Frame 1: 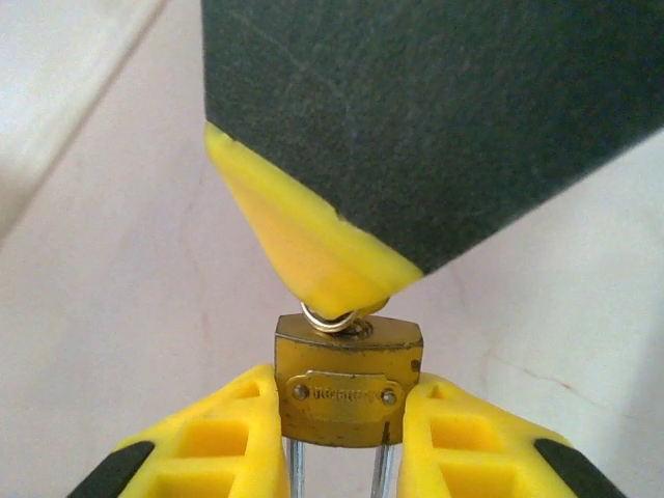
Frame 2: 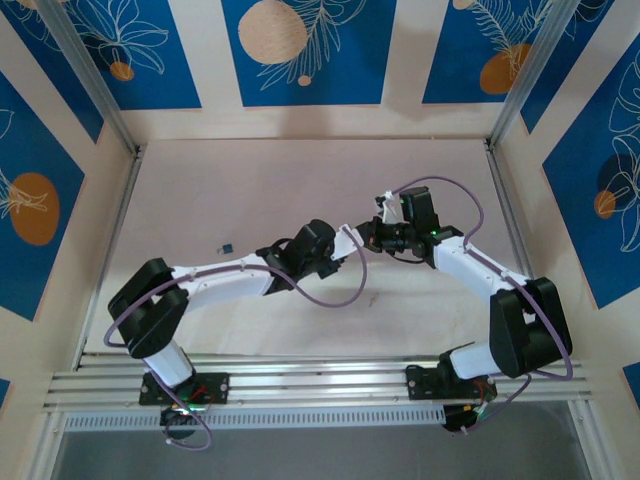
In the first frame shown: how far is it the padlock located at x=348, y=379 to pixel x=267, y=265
It's about 7.8 inches.
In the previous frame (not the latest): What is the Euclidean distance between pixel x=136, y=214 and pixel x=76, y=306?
3.6 inches
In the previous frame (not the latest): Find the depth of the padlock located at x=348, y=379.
Depth: 3.1 inches.
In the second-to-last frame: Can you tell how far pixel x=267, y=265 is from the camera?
I'd say 10.7 inches.
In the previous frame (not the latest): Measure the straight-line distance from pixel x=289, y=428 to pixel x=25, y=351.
Roughly 15.1 inches.
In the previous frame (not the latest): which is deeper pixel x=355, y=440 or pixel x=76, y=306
Pixel x=76, y=306 is more distant.
